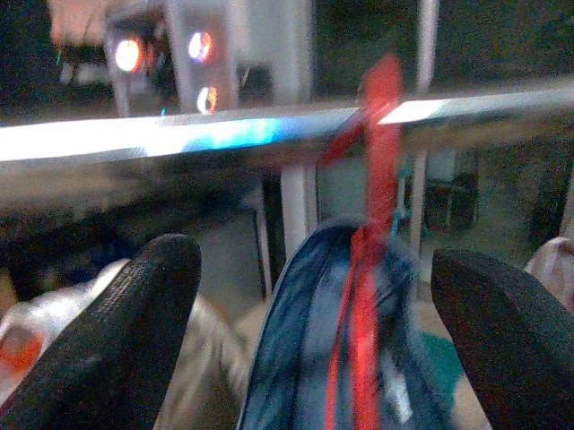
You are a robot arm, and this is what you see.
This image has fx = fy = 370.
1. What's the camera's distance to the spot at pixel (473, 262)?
~8.4 centimeters
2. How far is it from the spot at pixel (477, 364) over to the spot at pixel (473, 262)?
~2.2 centimeters
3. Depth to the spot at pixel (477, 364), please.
~7.9 centimeters
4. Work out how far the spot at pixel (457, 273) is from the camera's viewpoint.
~8.8 centimeters
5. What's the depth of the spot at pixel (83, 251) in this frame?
~92.0 centimeters
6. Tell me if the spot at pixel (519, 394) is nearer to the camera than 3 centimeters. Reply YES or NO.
NO
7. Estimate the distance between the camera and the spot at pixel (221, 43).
~98.5 centimeters
